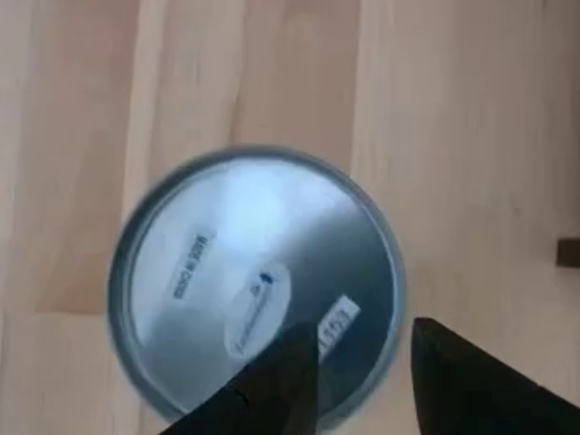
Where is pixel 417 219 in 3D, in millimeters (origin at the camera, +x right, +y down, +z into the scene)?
(52, 1, 212)

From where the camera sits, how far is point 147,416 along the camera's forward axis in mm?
215

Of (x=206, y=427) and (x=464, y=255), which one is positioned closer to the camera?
(x=206, y=427)

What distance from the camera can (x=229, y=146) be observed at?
22.4 centimetres

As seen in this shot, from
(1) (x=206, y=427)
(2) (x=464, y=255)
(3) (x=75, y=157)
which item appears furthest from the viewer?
(3) (x=75, y=157)

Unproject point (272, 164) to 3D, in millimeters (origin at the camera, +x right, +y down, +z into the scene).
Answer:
(-4, -12, 122)

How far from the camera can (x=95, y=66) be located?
0.768 feet

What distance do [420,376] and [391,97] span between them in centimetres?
14.8

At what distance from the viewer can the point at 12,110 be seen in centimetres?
23.6

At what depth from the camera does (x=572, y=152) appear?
0.682 ft

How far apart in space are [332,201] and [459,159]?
0.112 metres

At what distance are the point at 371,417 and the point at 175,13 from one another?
0.187m

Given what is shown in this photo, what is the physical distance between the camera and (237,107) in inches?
8.87

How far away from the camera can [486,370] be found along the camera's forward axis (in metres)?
0.078

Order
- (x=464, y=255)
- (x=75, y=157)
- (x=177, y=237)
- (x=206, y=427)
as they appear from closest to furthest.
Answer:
(x=206, y=427), (x=177, y=237), (x=464, y=255), (x=75, y=157)

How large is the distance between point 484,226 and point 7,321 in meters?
0.202

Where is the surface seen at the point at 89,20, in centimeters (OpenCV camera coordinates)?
(-8.7, -8.5, 23.7)

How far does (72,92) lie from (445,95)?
0.518 ft

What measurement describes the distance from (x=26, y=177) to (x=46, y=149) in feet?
0.048

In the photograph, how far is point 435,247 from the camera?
0.689 feet

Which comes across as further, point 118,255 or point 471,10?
point 471,10

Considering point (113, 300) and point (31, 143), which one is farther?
point (31, 143)

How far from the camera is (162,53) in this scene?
23.1 centimetres
